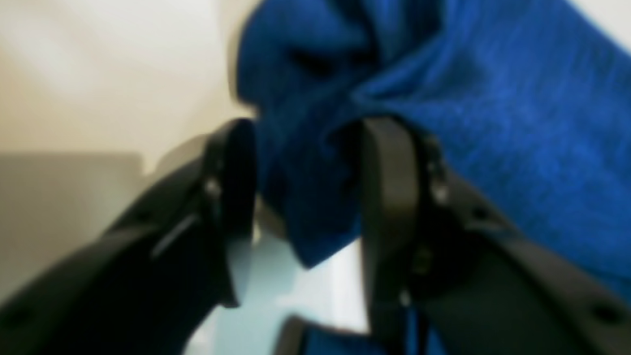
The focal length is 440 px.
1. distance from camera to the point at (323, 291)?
13.8 cm.
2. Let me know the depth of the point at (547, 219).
12.8 cm.
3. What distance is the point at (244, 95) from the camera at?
12.7 cm.
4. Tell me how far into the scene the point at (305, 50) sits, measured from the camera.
12.3 cm.
